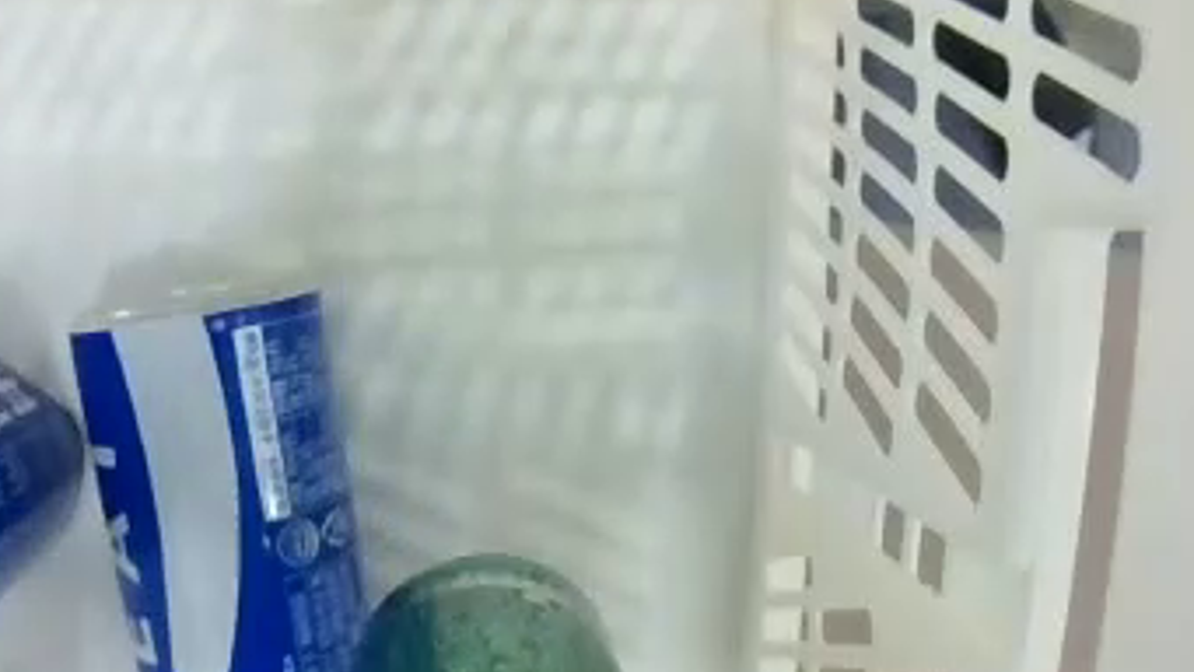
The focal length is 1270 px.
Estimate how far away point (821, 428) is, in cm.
25.5
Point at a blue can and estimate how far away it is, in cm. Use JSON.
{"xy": [215, 432], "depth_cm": 22.0}
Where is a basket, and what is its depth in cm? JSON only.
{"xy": [859, 131], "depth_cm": 22.5}
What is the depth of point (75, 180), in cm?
26.6
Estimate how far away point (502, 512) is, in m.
0.288
